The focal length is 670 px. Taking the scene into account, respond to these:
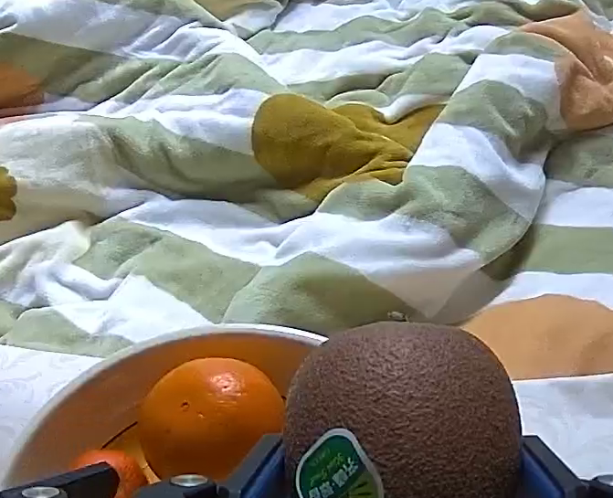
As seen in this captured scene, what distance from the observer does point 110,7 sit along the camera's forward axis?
822mm

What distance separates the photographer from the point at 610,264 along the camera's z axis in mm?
544

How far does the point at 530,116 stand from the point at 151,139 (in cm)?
38.3

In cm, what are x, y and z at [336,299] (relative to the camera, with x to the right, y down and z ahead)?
(2.2, 3.6, 49.1)

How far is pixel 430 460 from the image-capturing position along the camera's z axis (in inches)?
4.30

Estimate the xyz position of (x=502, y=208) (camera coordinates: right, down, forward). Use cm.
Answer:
(16.6, -3.5, 56.5)

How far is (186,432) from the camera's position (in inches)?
9.32

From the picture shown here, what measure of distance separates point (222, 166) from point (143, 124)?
0.364ft

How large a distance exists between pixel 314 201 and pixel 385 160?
2.94 inches

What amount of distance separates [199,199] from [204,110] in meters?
0.10

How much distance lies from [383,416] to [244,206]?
55.9 centimetres

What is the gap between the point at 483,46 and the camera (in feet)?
2.46

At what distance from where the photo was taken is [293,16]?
91.8cm

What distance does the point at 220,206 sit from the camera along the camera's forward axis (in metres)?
0.67

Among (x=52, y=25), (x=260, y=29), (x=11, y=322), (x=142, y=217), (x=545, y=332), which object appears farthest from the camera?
(x=260, y=29)

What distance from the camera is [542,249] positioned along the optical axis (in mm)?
577

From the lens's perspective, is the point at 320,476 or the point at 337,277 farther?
the point at 337,277

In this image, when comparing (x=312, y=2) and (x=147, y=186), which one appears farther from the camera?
(x=312, y=2)

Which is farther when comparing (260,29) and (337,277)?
(260,29)

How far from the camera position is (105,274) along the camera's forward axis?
62.5 centimetres

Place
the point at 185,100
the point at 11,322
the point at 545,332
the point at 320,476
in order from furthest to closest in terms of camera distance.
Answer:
the point at 185,100, the point at 11,322, the point at 545,332, the point at 320,476

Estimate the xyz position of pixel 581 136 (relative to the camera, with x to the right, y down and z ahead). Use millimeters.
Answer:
(286, -122, 669)

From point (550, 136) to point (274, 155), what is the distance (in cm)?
27.5
